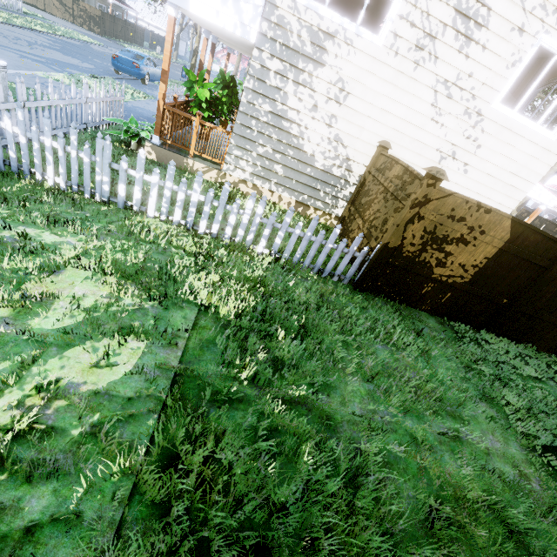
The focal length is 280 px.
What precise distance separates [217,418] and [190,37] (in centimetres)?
7400

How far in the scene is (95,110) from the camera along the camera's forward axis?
7.27 meters

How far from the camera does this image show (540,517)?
3061 millimetres

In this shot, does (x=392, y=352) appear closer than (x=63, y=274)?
No

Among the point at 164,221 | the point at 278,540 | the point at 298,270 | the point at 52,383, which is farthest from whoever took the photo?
the point at 298,270

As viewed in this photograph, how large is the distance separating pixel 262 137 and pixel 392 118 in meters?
3.16

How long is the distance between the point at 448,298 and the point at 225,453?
5421 millimetres

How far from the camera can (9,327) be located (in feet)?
8.57

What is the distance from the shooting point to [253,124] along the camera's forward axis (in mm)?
6785

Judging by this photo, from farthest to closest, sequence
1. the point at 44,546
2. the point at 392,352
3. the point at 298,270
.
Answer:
1. the point at 298,270
2. the point at 392,352
3. the point at 44,546

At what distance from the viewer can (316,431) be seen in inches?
117

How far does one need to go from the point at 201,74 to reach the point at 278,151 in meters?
3.34

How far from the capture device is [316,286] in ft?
15.8

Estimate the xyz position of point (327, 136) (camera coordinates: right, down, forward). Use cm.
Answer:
(122, -353, 691)

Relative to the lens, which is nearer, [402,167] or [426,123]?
[402,167]

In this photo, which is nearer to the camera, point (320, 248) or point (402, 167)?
point (402, 167)

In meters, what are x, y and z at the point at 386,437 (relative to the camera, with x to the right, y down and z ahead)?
(1.20, 1.76, 3.09)

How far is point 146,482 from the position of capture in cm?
202

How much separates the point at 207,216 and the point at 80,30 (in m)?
36.7

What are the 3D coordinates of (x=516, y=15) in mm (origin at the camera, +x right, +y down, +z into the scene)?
(4824, -5336, 5645)

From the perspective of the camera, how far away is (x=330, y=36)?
5859mm

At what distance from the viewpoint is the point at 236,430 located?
2.54 meters

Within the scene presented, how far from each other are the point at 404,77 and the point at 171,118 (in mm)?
5544
